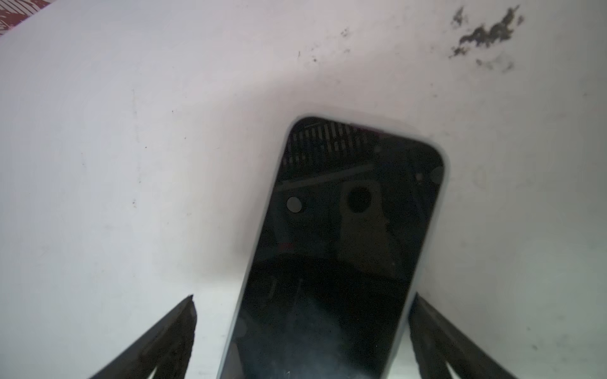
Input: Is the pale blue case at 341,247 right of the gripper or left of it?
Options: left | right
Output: right
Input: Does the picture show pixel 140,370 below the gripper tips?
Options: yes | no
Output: yes
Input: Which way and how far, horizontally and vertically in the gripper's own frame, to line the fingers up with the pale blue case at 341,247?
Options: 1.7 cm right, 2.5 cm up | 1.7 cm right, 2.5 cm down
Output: 1.7 cm right, 2.5 cm up
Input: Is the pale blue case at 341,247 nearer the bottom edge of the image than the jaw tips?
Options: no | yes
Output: no
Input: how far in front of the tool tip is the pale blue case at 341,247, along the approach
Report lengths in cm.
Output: 1.0 cm
